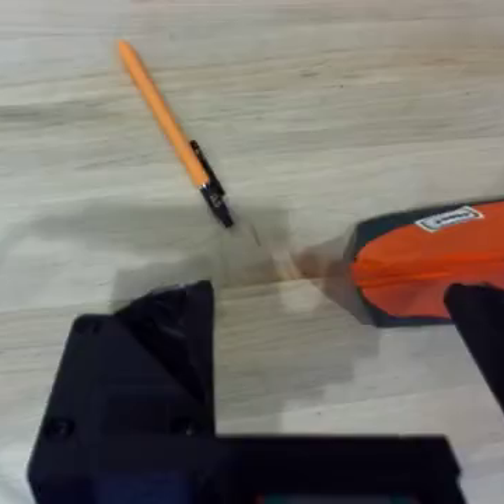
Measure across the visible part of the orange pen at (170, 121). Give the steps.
True size ≈ 14.5 cm
Edge pixels: (123, 40), (231, 225)
Size in the image = sqrt((231 - 123)^2 + (225 - 40)^2) = 214 px
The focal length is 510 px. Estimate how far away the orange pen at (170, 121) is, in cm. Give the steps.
Distance = focal length * true size / size in the image = 510 * 14.5 / 214 = 34.6 cm
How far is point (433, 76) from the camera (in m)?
0.377
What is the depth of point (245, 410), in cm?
35.5
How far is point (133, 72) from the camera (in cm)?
34.5
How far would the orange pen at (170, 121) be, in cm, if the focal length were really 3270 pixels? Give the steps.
Distance = focal length * true size / size in the image = 3270 * 14.5 / 214 = 221.6 cm
